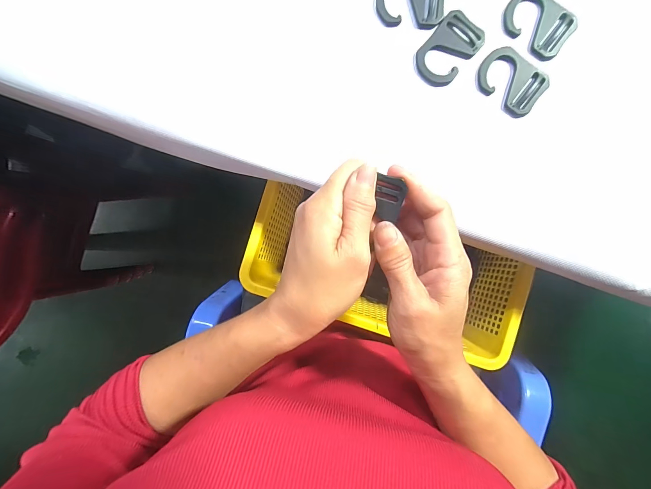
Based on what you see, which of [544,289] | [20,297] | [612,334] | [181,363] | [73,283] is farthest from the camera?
[544,289]

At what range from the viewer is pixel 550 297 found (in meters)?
1.310

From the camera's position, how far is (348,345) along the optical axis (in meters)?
0.297

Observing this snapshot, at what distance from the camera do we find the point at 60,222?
0.673 meters

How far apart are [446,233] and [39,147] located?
76.2cm

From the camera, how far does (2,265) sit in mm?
496

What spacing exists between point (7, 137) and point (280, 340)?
0.657m

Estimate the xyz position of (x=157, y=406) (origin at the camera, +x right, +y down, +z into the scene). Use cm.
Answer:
(-12.0, 11.6, 22.0)

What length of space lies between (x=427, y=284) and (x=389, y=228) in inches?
1.73

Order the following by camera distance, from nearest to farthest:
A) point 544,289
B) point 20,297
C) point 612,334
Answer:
point 20,297 → point 612,334 → point 544,289

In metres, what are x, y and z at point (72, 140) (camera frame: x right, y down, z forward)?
(-0.540, -0.220, 0.676)

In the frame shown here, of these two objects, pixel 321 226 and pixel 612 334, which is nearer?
pixel 321 226

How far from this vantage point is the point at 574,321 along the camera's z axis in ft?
4.103

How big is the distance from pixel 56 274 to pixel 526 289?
875 millimetres

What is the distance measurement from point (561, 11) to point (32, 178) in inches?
32.06

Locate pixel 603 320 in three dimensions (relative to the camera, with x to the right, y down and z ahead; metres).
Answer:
(1.071, 0.292, 1.149)

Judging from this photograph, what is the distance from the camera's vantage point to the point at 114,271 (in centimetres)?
88.8

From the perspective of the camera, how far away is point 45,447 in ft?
0.693

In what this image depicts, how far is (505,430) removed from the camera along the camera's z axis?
21.8 centimetres

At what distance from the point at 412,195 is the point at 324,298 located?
85 mm

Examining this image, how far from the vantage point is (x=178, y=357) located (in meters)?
0.225
